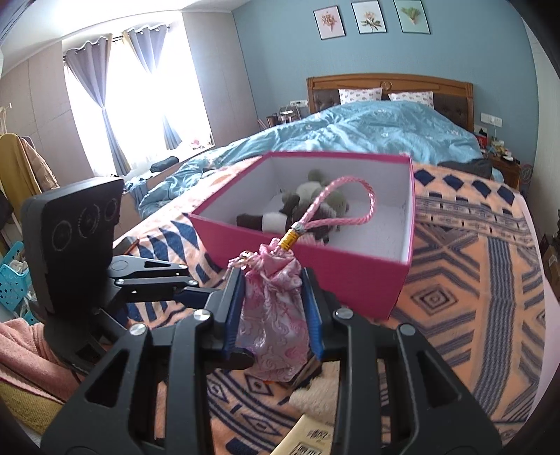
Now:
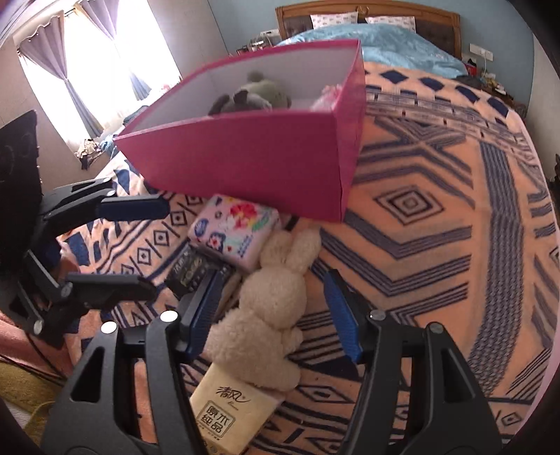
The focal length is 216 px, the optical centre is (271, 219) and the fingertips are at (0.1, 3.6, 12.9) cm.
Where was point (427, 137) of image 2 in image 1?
[449, 241]
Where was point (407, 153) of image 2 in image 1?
[434, 257]
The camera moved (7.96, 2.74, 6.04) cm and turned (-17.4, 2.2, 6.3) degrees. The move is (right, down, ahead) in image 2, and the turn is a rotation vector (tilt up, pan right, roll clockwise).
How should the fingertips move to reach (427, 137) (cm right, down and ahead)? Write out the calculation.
Match in image 1: (449, 241)
Lens distortion: too large to triangulate
Estimated depth ≈ 20.4 cm
Right of the camera ≈ 19.6 cm
Down from the camera ≈ -10.3 cm
Offset = (right, down, depth) - fingertips = (19.6, -10.3, 20.4) - (0.1, 3.6, 12.9) = (19.5, -13.9, 7.5) cm
Would the fingertips close on that exact spot? no
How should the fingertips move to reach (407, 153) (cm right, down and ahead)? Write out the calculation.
Match in image 1: (434, 257)
Lens distortion: too large to triangulate
Estimated depth ≈ 20.0 cm
Right of the camera ≈ 15.3 cm
Down from the camera ≈ -7.5 cm
Offset = (right, down, depth) - fingertips = (15.3, -7.5, 20.0) - (0.1, 3.6, 12.9) = (15.2, -11.1, 7.1) cm
Would the fingertips close on that exact spot? no
